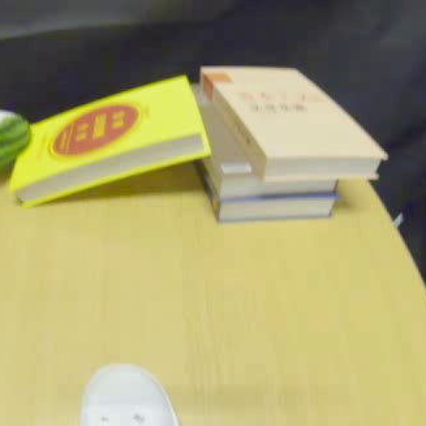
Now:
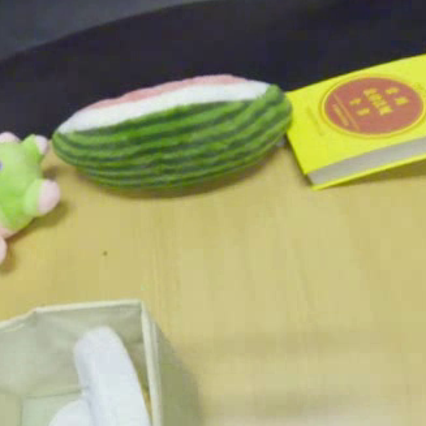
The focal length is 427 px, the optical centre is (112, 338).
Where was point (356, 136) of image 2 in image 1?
[61, 158]
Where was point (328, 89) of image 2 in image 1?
[75, 116]
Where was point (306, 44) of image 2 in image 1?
[90, 78]
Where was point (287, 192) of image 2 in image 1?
[4, 208]
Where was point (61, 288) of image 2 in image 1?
out of view
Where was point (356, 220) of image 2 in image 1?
[45, 233]
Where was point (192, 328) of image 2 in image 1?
out of view
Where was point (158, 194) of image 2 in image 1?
out of view
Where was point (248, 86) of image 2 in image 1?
out of view
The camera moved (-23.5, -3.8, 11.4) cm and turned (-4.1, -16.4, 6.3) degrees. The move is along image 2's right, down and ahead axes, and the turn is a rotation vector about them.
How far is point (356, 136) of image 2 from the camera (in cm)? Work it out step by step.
Same point in image 1: (61, 158)
Lens distortion: too large to triangulate
Depth by eye ≈ 38.4 cm
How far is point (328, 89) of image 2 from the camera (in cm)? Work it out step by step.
Same point in image 1: (75, 116)
Lens distortion: too large to triangulate
Depth by eye ≈ 41.8 cm
